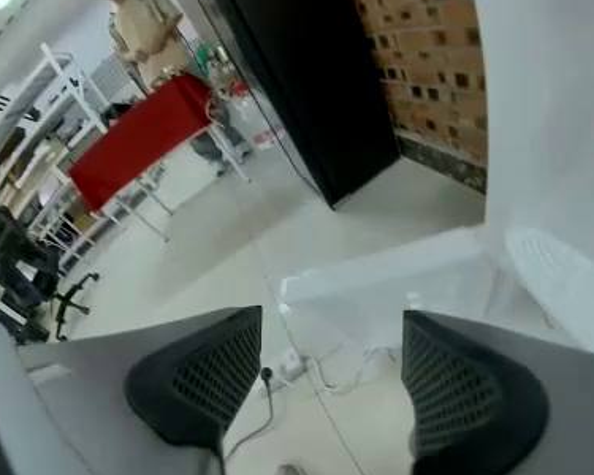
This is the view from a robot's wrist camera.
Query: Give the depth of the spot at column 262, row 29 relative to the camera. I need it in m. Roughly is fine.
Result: 0.52 m
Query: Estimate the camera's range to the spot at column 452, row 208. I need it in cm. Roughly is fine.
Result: 70 cm
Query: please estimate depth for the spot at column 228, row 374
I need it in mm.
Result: 82 mm
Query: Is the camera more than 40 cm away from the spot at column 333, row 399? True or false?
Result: true
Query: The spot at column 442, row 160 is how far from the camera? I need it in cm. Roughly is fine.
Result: 73 cm
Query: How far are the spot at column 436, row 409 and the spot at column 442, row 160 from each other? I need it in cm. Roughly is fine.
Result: 88 cm
